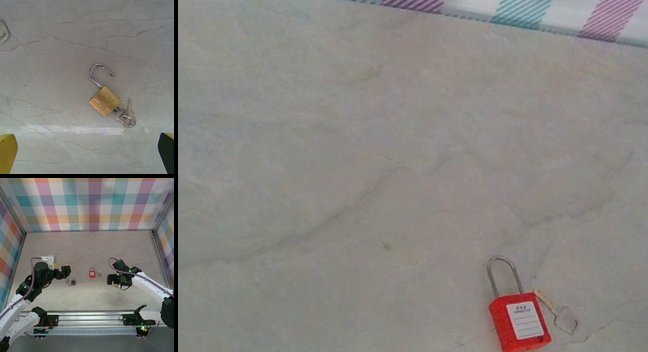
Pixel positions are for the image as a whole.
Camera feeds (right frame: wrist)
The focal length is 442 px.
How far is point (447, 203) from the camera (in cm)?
43.4
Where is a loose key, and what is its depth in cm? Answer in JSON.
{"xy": [559, 313], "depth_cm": 41.0}
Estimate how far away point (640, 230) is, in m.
0.519
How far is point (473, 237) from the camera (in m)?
0.423
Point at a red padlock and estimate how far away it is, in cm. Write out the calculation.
Location: (518, 323)
Edges: (490, 310), (535, 296)
Apparent size = sqrt((535 - 490)**2 + (310 - 296)**2) = 47 px
True size ~ 4.2 cm
Depth = focal length * true size / apparent size = 442 * 4.2 / 47 = 39.5 cm
